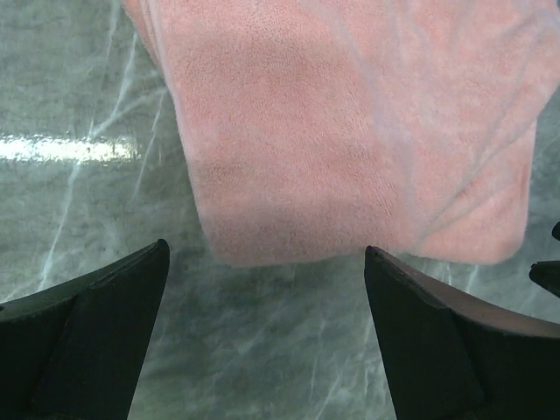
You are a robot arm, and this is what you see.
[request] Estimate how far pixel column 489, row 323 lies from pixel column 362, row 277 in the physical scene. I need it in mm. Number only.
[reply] 167
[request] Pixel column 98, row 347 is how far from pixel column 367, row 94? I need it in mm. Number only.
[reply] 183
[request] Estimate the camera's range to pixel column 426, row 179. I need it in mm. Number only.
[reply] 218
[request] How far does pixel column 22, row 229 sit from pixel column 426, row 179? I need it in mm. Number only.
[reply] 228
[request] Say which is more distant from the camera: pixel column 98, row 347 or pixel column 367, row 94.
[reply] pixel column 367, row 94
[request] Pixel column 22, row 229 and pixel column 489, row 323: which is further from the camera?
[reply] pixel column 22, row 229
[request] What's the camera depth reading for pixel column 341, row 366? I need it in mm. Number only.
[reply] 230
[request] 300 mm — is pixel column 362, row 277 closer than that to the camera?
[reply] Yes.
